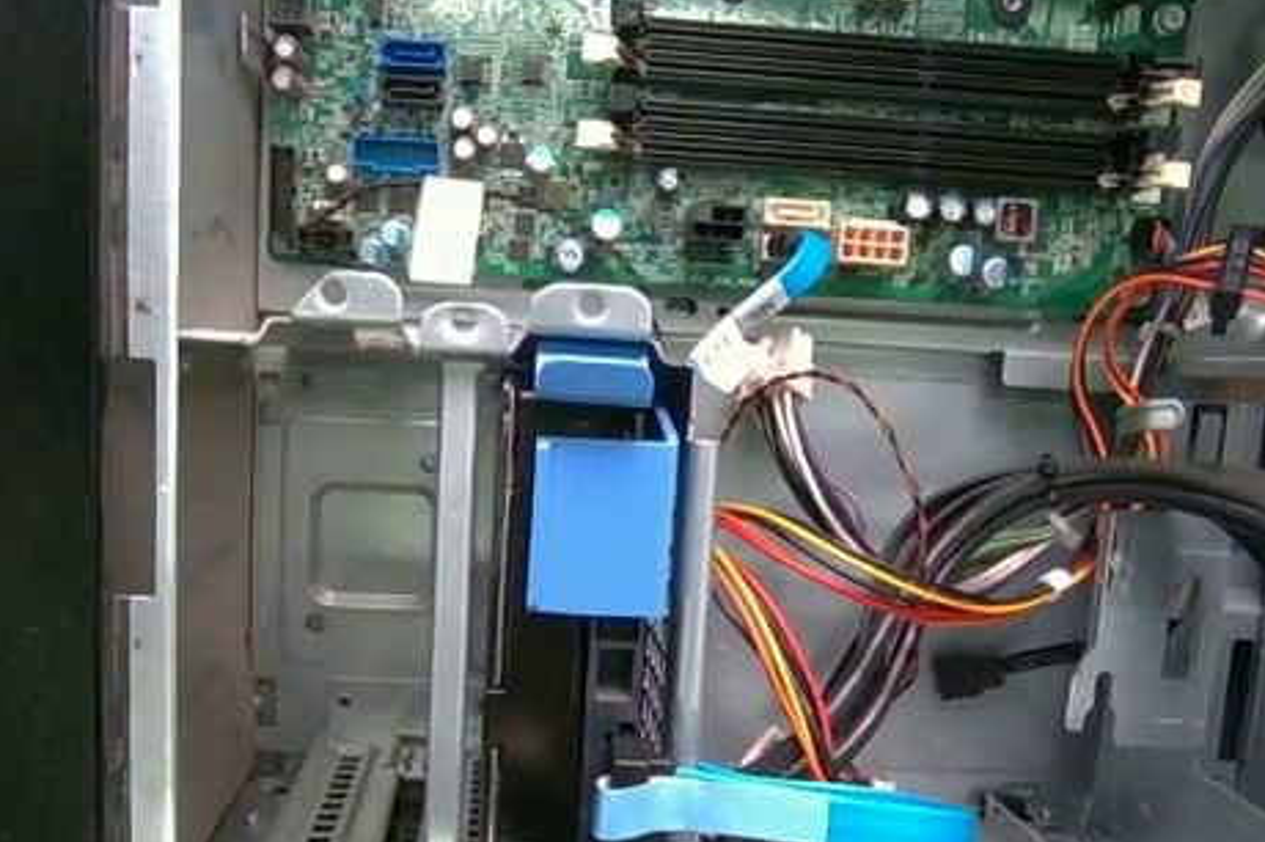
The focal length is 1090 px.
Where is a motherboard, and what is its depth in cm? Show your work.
Location: (691, 48)
Edge pixels: (264, 36), (1192, 81)
Apparent span = √((1192 - 264)² + (81 - 36)²) = 929 px
True span ≈ 23.8 cm
Depth = focal length × true span / apparent span = 1090 × 23.8 / 929 = 27.9 cm
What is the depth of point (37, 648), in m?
0.14
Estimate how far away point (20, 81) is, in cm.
13.1
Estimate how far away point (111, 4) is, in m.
0.13
